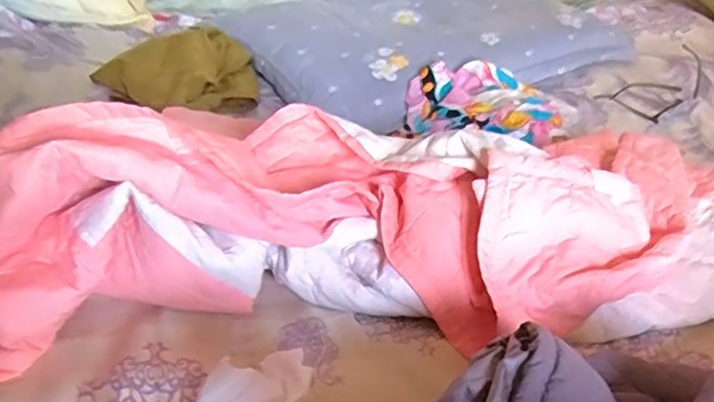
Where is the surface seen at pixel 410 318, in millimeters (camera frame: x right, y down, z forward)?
(60, 134, 711)

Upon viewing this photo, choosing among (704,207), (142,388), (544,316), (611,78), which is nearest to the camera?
(142,388)

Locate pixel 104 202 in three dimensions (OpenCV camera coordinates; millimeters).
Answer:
(-252, 4, 653)

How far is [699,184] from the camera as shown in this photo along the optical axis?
0.876 m

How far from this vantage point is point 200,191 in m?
0.654

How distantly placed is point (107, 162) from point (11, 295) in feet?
0.513

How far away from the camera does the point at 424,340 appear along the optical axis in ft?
2.256

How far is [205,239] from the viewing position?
66.8cm

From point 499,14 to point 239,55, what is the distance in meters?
0.535

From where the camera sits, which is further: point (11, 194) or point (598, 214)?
point (598, 214)

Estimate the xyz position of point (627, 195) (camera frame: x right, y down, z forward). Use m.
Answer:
(0.308, -0.003, 0.737)

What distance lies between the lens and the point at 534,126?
95.0 centimetres

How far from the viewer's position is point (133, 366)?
626 millimetres

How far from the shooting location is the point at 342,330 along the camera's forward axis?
69.9 centimetres

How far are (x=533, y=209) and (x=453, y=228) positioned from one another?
0.087m

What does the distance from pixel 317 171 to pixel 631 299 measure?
396 millimetres

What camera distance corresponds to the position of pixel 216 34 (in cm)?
110.3

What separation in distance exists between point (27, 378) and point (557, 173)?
0.590 metres

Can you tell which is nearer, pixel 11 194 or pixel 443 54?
pixel 11 194

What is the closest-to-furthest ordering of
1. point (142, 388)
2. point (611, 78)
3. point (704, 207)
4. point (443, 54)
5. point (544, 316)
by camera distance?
point (142, 388) < point (544, 316) < point (704, 207) < point (443, 54) < point (611, 78)

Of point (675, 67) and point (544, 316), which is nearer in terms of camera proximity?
point (544, 316)

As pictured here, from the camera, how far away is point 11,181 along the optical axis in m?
0.612

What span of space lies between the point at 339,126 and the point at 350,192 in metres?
0.088
